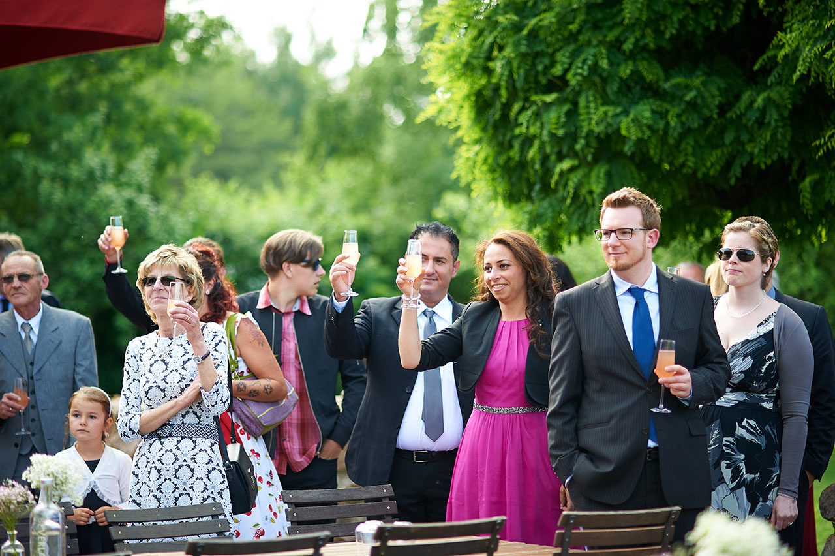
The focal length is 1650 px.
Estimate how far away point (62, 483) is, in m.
6.676
